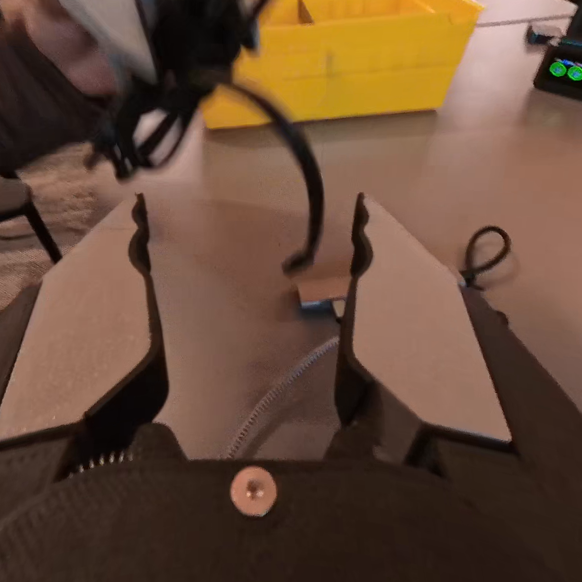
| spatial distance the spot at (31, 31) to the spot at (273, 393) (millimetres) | 260 |
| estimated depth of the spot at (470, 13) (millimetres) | 347 |
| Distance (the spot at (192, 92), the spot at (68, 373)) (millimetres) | 102 |
